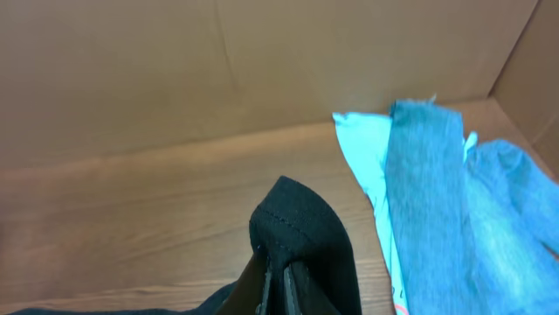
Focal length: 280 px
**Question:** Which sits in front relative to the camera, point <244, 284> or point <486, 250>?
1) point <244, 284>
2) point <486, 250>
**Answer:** 1

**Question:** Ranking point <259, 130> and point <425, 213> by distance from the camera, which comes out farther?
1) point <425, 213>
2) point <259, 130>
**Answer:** 2

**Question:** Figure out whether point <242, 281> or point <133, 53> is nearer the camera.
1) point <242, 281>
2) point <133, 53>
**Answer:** 1

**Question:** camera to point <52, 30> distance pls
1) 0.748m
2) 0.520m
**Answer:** 2

